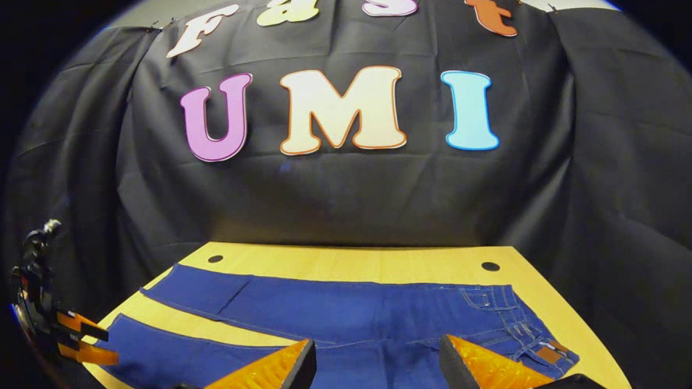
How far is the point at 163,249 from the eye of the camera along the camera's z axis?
903mm

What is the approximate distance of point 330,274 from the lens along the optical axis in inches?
23.89

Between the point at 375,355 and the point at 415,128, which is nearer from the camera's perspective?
the point at 375,355

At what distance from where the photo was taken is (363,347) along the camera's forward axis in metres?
0.34

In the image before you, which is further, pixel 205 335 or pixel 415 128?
pixel 415 128

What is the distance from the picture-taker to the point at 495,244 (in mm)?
766

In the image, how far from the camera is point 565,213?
0.68 m

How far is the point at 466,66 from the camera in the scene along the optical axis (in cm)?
65.3

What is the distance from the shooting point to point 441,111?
0.70 metres

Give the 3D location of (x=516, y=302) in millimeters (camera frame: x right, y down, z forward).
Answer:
(369, 253, 407)

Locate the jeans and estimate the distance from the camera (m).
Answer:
(359,322), 0.414 m

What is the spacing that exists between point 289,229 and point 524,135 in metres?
0.88

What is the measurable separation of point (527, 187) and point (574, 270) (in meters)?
0.41

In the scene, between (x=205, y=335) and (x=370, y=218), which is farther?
(x=370, y=218)

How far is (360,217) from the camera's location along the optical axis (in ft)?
2.60

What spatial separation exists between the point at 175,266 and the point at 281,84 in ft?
2.41

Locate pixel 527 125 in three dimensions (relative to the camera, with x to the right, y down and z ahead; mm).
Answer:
(589, -296, 659)

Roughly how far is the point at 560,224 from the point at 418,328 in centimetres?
76.6
